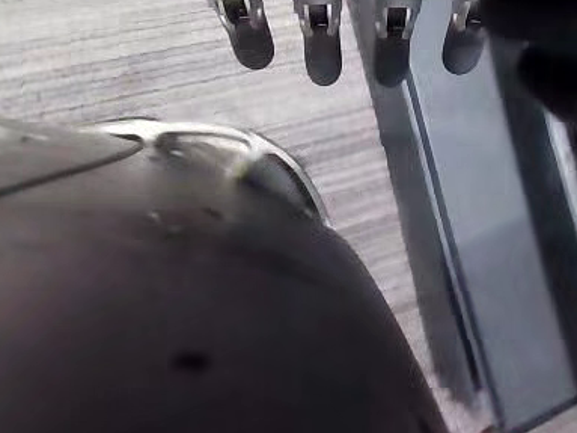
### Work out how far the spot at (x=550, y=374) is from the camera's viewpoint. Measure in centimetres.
In this image, the depth of the spot at (x=550, y=374) is roughly 47.7 centimetres.

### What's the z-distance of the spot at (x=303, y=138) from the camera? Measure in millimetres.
The range from the camera to the spot at (x=303, y=138) is 573 millimetres.

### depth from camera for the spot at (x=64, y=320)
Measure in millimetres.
The camera sees the spot at (x=64, y=320) at a depth of 99 millimetres.

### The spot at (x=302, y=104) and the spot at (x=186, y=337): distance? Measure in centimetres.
Measured in 3D, the distance from the spot at (x=302, y=104) to the spot at (x=186, y=337) is 49.9 centimetres.

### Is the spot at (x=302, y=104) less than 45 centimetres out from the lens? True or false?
False

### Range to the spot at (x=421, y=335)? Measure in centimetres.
The range from the camera to the spot at (x=421, y=335) is 59.9 centimetres.

